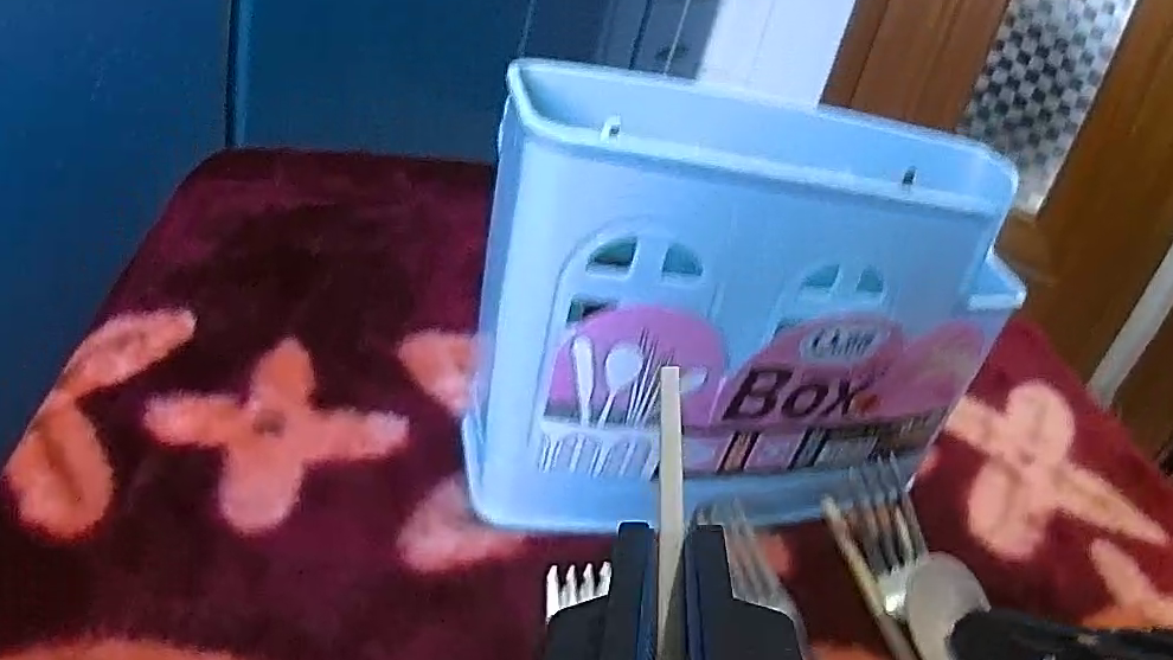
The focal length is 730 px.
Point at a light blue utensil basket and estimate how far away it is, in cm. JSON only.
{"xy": [813, 268], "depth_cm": 20.3}
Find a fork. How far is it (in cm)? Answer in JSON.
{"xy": [879, 508], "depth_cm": 29.3}
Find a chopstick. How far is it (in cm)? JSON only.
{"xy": [892, 632], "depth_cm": 23.4}
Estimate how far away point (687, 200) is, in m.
0.182
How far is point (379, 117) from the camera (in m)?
0.727
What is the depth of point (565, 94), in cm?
21.3
